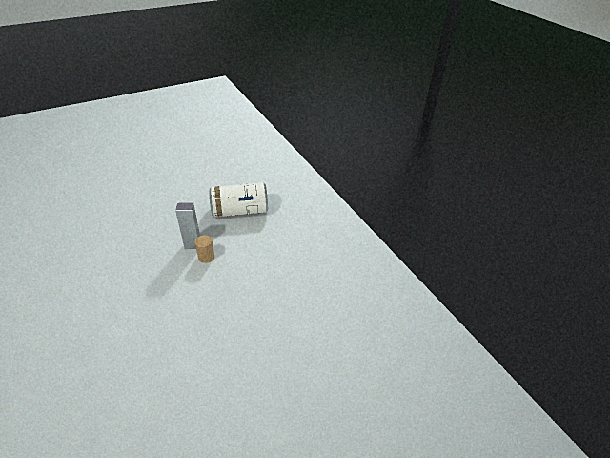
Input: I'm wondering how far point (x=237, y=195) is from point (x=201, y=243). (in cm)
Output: 14.4
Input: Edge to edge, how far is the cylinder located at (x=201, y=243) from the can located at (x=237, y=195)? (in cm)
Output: 8.5
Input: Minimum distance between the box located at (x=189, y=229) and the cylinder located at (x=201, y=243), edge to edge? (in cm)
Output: 1.2
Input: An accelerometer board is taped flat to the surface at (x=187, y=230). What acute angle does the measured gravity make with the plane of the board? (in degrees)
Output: 0
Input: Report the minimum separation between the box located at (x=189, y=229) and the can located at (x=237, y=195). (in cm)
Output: 6.0
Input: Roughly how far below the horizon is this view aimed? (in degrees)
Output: 43
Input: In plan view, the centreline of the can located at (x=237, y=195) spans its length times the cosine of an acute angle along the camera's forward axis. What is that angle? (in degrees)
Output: 79
